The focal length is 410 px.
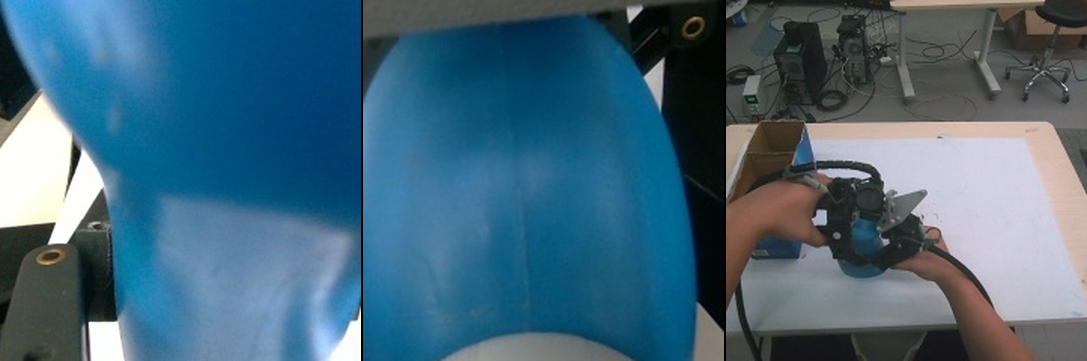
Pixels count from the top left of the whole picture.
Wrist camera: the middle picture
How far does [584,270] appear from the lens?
6.5 cm

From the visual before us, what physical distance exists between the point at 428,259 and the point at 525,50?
0.038 meters

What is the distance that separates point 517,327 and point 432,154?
30 millimetres

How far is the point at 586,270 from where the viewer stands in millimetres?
65

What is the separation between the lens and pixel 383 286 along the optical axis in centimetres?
6.3

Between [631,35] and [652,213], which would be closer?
[652,213]

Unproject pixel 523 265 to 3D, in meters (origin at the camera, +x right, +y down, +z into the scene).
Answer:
(-0.003, 0.013, 0.063)

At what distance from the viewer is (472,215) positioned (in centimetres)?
6.2

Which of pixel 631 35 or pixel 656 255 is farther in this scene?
pixel 631 35

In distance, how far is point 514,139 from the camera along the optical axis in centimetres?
6.4

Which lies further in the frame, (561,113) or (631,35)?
(631,35)

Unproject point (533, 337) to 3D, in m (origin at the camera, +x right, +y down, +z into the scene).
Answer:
(-0.002, 0.023, 0.061)

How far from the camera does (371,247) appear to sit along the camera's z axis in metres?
0.065

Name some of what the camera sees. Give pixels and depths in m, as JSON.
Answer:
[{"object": "bulb", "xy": [512, 198], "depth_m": 0.063}]

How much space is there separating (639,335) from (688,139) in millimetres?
336

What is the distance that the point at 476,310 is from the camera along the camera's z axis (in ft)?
0.204

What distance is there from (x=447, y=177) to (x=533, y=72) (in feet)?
0.072

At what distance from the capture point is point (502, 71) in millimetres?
67
